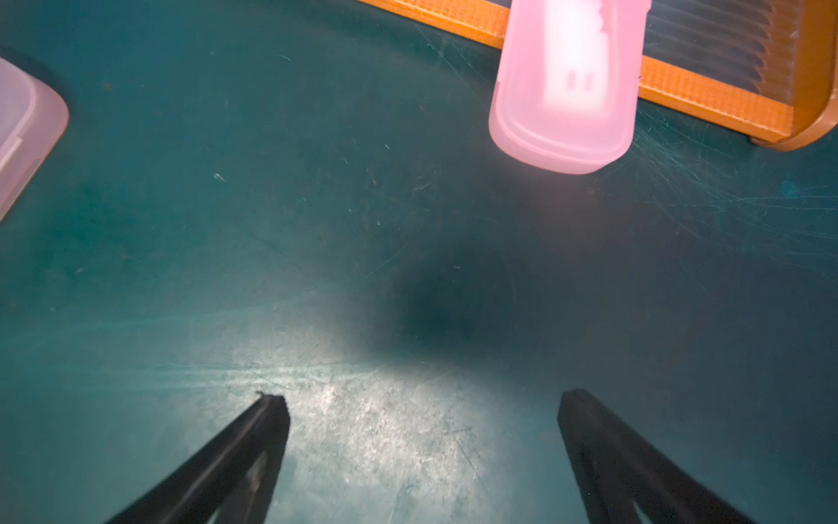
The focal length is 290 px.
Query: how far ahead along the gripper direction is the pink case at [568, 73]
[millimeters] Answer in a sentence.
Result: Along the tool axis, the pink case at [568, 73] sits beyond the tool tip by 124 mm.
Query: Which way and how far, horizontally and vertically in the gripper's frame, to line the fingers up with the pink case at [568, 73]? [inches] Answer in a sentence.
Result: The sideways and vertical offset from the gripper's axis to the pink case at [568, 73] is 3.2 in to the right and 3.9 in up.
